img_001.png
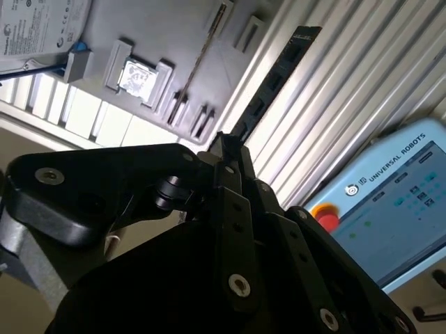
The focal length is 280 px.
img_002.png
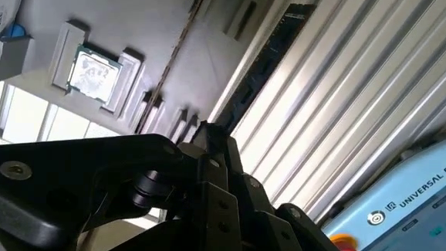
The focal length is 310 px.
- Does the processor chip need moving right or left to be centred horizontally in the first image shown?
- Right.
